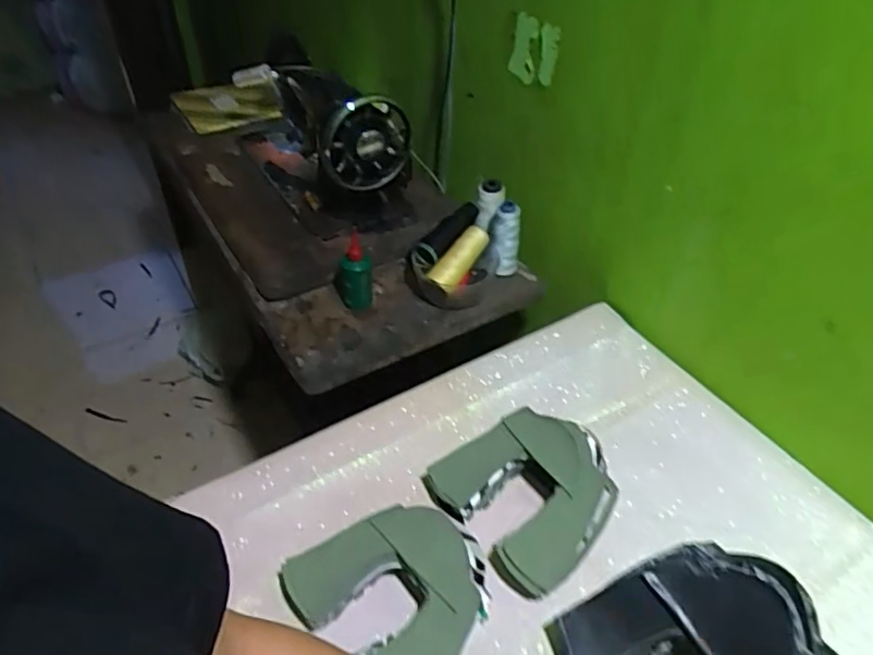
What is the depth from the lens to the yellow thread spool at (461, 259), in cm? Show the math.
Edge pixels: (485, 230), (437, 285)
True size across the view ≈ 10.4 cm
Size in the image = √((485 − 437)² + (285 − 230)²) = 73 px
Focal length ≈ 630 px
Depth = focal length × true size / size in the image = 630 × 10.4 / 73 = 89.8 cm
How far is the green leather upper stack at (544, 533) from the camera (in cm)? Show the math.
Edge pixels: (461, 445), (574, 569)
True size across the view ≈ 17.3 cm
Size in the image = √((574 − 461)² + (569 − 445)²) = 168 px
Depth = focal length × true size / size in the image = 630 × 17.3 / 168 = 64.9 cm
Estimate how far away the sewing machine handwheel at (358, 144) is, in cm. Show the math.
Edge pixels: (364, 96), (364, 192)
True size across the view ≈ 13.9 cm
Size in the image = 192 − 96 = 96 px
Depth = focal length × true size / size in the image = 630 × 13.9 / 96 = 91.2 cm
